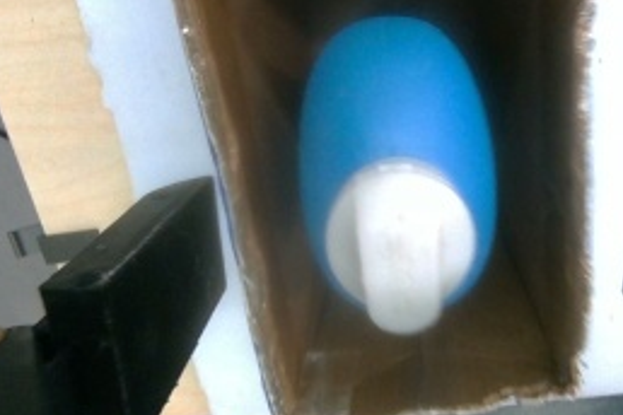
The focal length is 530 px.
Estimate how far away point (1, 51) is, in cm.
31.0
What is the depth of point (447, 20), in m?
0.28
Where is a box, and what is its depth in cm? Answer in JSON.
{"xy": [223, 83], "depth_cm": 13.7}
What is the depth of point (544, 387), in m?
0.16
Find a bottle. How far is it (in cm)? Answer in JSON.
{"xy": [399, 129], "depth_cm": 12.5}
